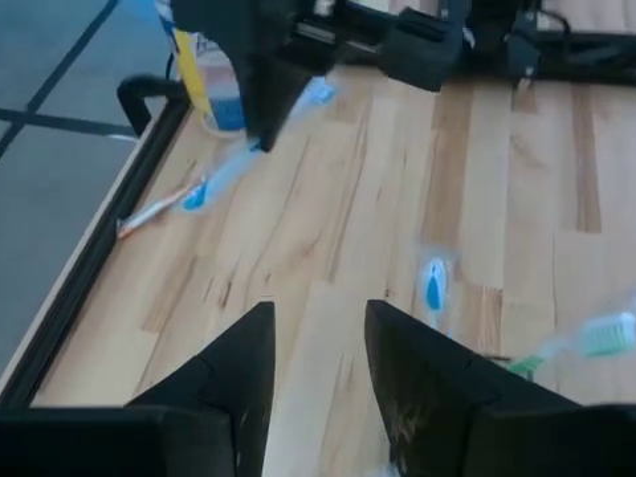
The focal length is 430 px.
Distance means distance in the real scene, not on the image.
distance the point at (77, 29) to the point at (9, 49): 0.376 m
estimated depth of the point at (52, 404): 0.376 m
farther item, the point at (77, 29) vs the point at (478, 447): The point at (77, 29)
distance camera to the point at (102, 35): 2.171 m
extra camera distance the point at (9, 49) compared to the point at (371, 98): 1.618 m
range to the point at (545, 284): 0.413 m
